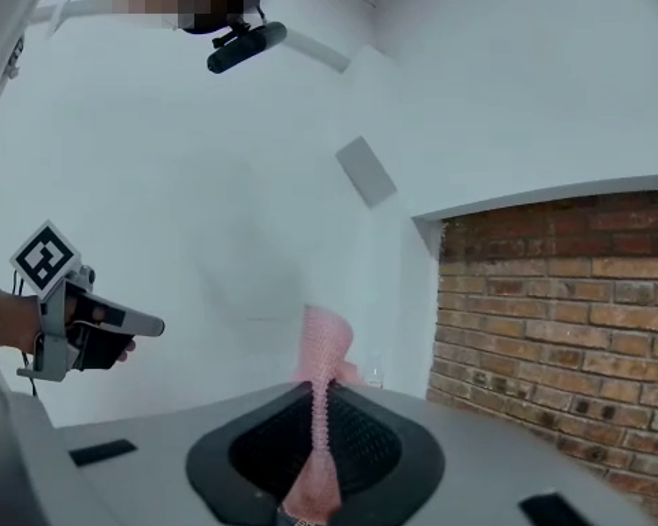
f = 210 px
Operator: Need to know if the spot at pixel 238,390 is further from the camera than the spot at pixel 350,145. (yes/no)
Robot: no
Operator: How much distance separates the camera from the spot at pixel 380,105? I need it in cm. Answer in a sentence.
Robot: It's roughly 68.0 centimetres from the lens.
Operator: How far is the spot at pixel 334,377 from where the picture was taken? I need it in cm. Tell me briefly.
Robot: Looks like 9.7 centimetres.
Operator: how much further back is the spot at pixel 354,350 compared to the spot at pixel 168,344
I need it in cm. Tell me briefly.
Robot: 28.8 centimetres more distance.
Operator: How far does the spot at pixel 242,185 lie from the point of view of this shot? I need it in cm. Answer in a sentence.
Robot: Its depth is about 54.3 centimetres.
